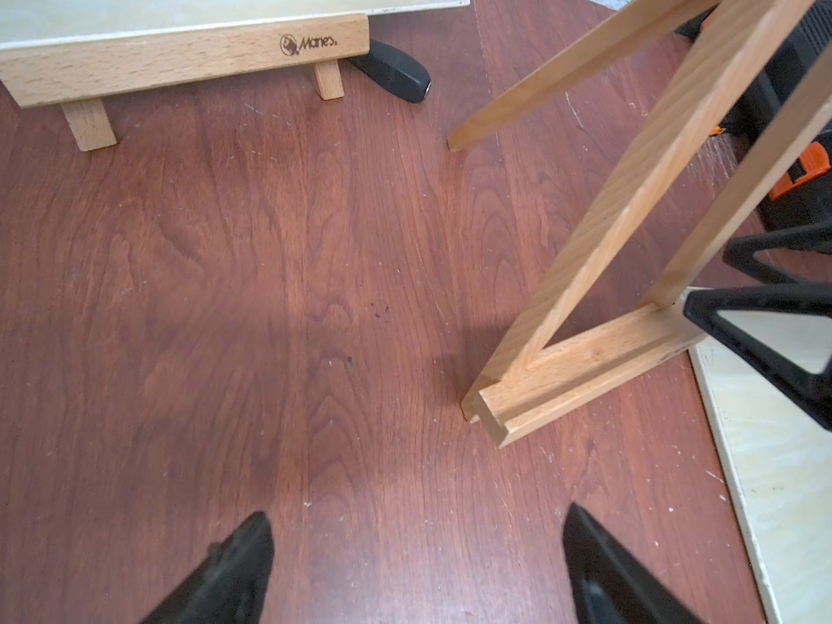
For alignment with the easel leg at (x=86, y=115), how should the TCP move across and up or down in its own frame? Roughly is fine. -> 19 cm left, 10 cm up
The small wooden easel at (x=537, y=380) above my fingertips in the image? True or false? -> True
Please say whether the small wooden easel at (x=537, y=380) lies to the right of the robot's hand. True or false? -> True
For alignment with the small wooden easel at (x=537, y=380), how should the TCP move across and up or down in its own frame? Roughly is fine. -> 7 cm right, 3 cm down
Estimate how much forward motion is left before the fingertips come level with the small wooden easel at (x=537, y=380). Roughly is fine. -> 10 cm
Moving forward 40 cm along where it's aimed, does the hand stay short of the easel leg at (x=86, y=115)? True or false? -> False
